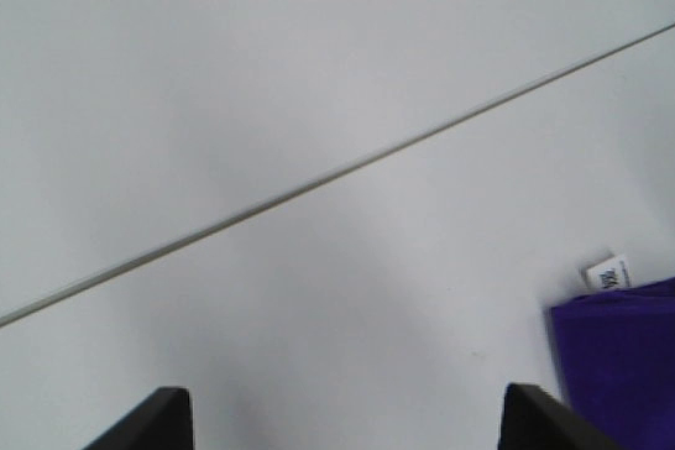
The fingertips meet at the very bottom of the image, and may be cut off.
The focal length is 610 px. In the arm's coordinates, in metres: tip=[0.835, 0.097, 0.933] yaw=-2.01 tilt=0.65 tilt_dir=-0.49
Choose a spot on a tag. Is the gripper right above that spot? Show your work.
Tag: at (606, 273)
Where the gripper would land: (318, 440)
Gap right in the picture ≈ 0.167 m
Gap up in the picture ≈ 0.098 m
Picture right, in the arm's axes = (cos(yaw), sin(yaw)) = (cos(-2.01), sin(-2.01)) = (-0.425, -0.905)
Picture up, in the arm's axes = (-sin(yaw), cos(yaw)) = (0.905, -0.425)
Move = gap right × picture right + gap up × picture up = 0.167 × (-0.425, -0.905) + 0.098 × (0.905, -0.425) = (0.018, -0.193) m
New position = tip + move = (0.835, 0.097) + (0.018, -0.193) = (0.853, -0.096) m
Length of the move = √(0.018² + (-0.193)²) = 0.194 m
Lined up (within 0.02 m)? 0.194 ≥ 0.02, so no
